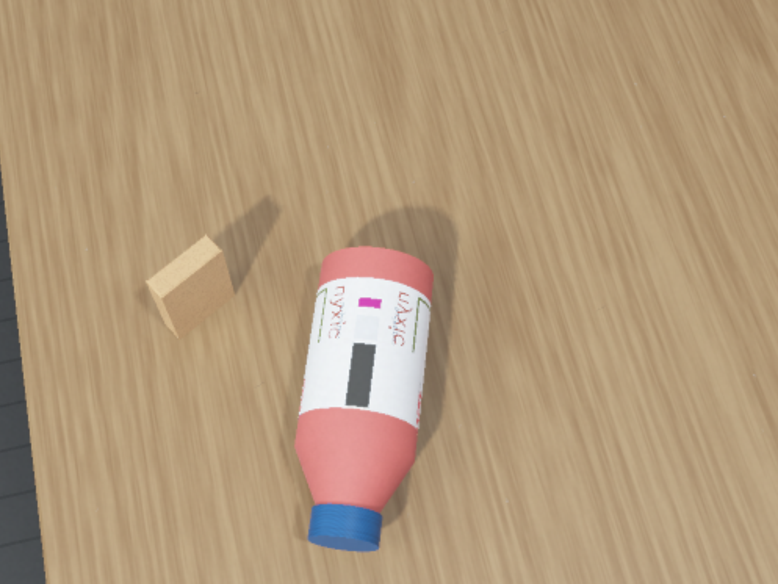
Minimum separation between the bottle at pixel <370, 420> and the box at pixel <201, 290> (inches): 1.7 inches
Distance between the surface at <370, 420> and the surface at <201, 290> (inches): 4.1 inches
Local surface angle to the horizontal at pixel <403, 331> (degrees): 36°
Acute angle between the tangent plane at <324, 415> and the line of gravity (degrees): 59°
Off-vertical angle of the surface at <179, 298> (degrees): 0°
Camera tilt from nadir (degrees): 23°
